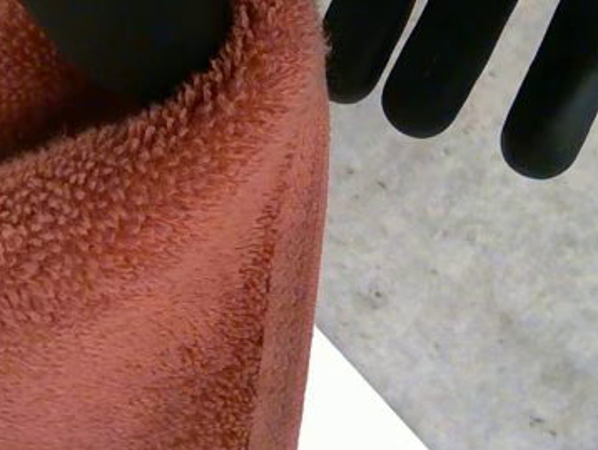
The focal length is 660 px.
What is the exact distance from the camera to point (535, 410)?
666 millimetres

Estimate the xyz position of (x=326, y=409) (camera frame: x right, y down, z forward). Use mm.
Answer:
(27, 170, 637)

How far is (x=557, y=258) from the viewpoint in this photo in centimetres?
64.0

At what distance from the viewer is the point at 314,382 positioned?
2.155 ft

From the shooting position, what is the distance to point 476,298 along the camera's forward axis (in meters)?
0.676

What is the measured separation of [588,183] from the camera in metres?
0.619

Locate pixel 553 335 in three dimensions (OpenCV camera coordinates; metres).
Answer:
(0.252, 0.108, 0.651)

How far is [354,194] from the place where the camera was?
28.12 inches

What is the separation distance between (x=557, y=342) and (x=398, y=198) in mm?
212

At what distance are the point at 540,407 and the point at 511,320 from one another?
89 millimetres

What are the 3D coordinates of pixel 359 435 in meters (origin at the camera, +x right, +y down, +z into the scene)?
(0.059, 0.197, 0.643)

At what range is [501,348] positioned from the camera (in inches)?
26.46

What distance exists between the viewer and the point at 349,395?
0.682 m

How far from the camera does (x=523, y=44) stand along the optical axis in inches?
24.60
